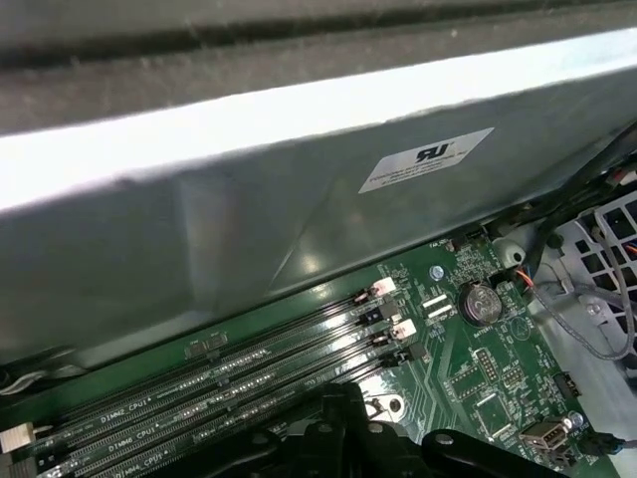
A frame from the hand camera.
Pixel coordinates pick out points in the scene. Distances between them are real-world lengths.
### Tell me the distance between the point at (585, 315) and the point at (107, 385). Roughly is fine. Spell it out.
twenty-six centimetres

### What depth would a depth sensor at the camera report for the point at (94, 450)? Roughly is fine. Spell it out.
fourteen centimetres

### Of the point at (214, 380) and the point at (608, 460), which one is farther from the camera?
the point at (608, 460)

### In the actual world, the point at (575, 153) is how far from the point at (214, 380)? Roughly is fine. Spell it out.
seventeen centimetres

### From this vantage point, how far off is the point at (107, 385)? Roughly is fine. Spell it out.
fifteen centimetres

